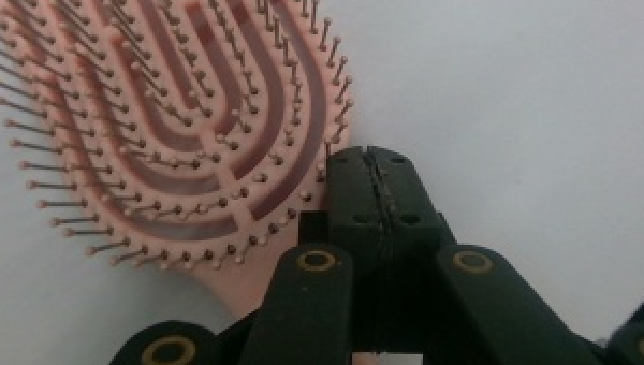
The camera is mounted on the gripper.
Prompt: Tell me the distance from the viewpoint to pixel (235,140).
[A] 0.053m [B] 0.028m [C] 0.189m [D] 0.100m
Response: [D]

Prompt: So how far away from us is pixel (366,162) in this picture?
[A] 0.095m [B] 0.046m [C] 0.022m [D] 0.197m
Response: [A]

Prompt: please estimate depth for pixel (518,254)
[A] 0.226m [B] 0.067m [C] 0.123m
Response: [C]

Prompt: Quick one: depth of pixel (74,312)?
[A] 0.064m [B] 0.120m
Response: [B]

